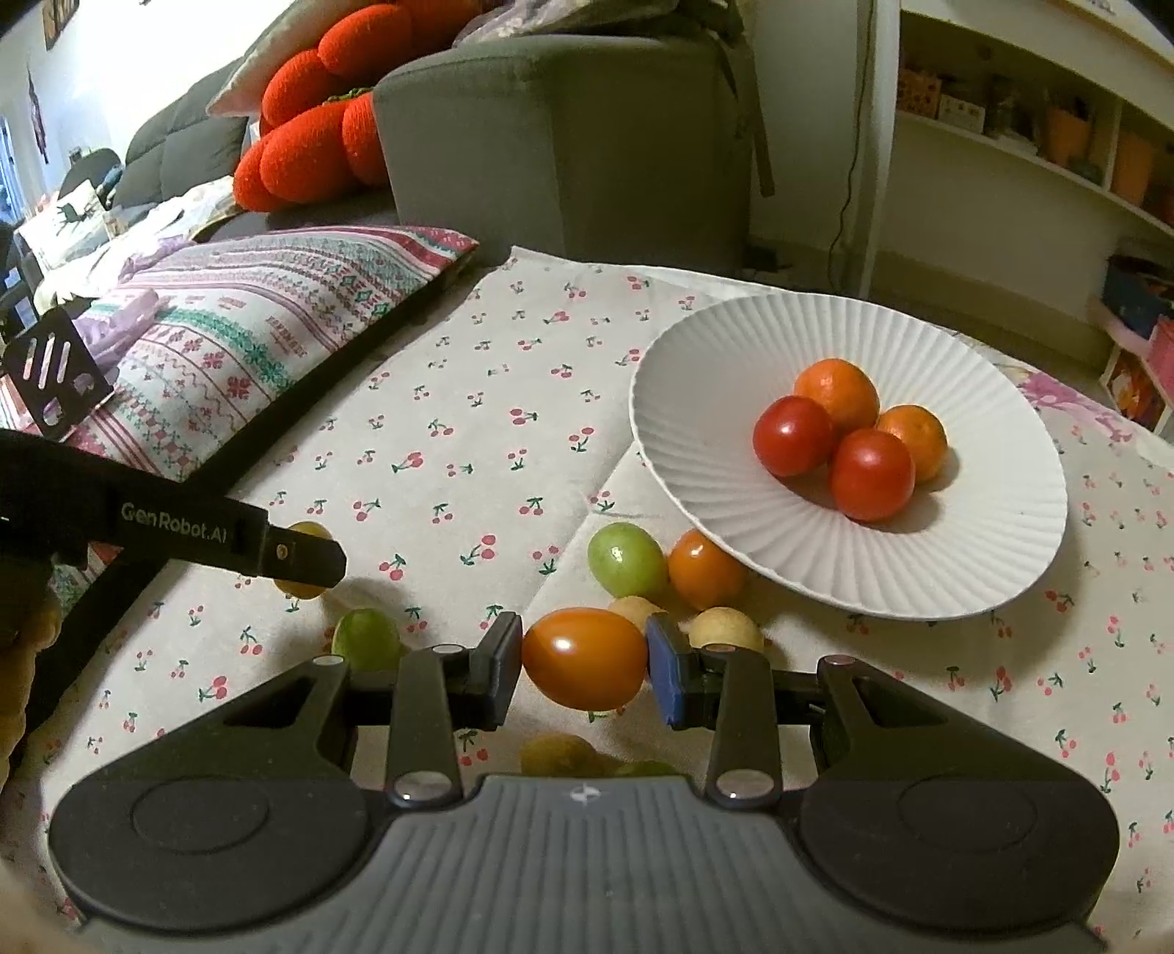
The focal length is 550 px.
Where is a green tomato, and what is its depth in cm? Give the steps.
Location: (624, 558)
Edges: (588, 559), (665, 559)
Apparent span = 665 − 588 = 77 px
True span ≈ 3.0 cm
Distance from the camera = focal length × true span ÷ apparent span = 550 × 3.0 ÷ 77 = 21.4 cm
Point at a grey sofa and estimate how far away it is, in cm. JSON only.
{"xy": [549, 131], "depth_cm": 33.6}
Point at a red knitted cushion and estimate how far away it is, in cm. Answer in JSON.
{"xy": [315, 147], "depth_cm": 43.2}
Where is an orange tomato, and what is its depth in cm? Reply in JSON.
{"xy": [587, 657], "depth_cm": 13.0}
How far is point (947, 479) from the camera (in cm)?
22.0
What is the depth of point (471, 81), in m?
0.32
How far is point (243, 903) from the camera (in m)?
0.03
